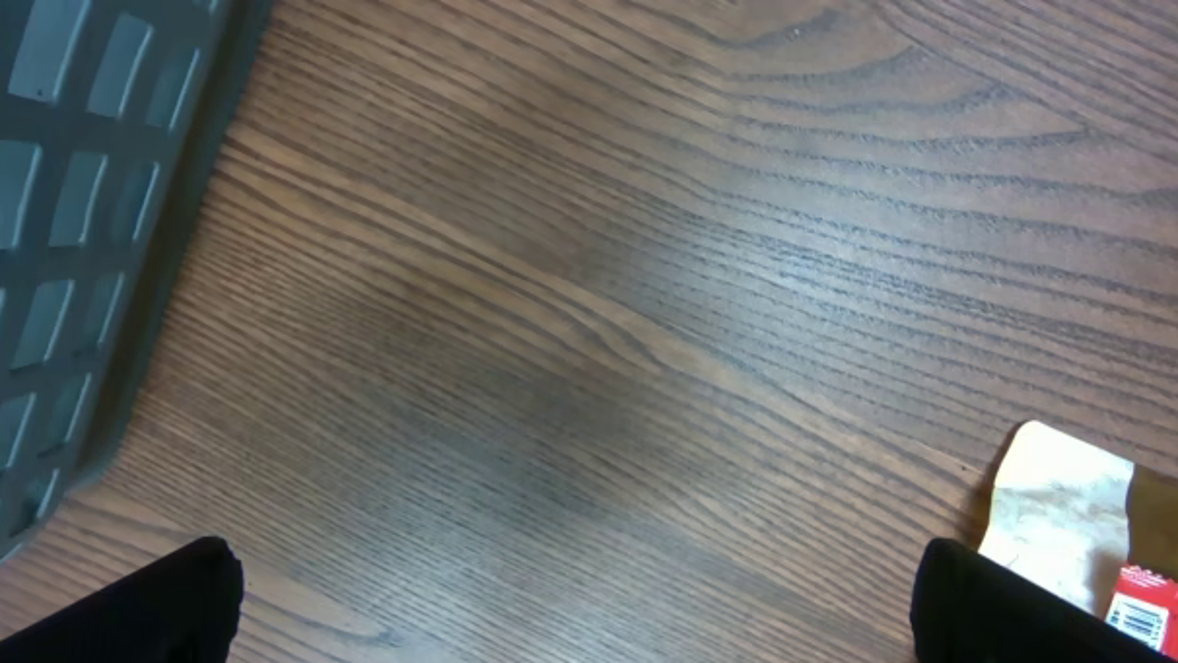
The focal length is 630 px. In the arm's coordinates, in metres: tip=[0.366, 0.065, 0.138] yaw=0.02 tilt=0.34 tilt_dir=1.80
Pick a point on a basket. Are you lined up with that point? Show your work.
Basket: at (61, 232)
Going straight down, the gripper lands at: (594, 392)
Gap right in the image ≈ -0.139 m
Gap up in the image ≈ 0.054 m
Image right, in the arm's axes = (cos(yaw), sin(yaw)) = (cos(0.02), sin(0.02)) = (1.000, 0.020)
Image up, in the arm's axes = (-sin(yaw), cos(yaw)) = (-0.020, 1.000)
Move = gap right · image right + gap up · image up = -0.139 · (1.000, 0.020) + 0.054 · (-0.020, 1.000) = (-0.140, 0.051) m
New position = tip + move = (0.366, 0.065) + (-0.140, 0.051) = (0.226, 0.116) m
Distance to move = √((-0.140)² + 0.051²) = 0.149 m
Lined up (within 0.02 m)? 0.149 ≥ 0.02, so no
